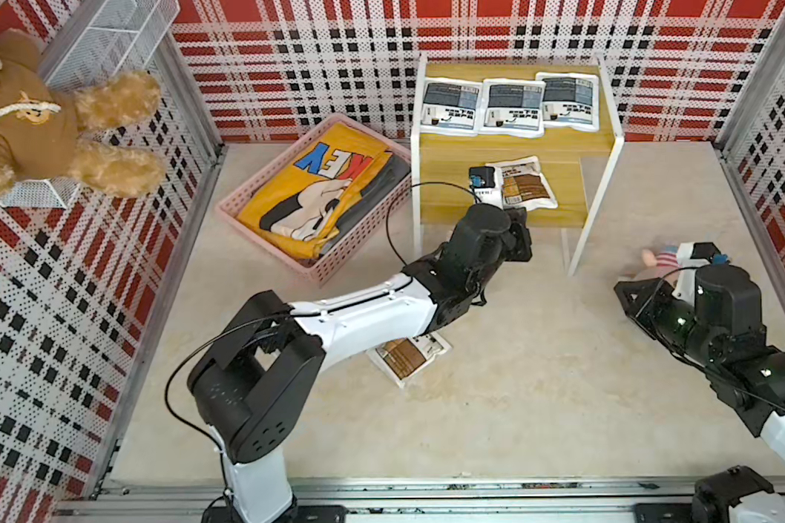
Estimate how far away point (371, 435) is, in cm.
83.6
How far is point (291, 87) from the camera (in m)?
1.172
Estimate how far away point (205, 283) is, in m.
1.016
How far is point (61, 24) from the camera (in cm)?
80.1
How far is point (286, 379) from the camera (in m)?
0.465
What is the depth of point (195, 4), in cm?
101.0
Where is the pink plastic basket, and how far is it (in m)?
(228, 213), 1.034 m
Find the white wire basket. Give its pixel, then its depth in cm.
(121, 30), 78.9 cm
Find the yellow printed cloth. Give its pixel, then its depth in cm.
(298, 210), 103.2 cm
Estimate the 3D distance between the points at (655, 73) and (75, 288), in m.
1.130
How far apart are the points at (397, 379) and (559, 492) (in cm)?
29.6
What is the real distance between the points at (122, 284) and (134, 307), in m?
0.055
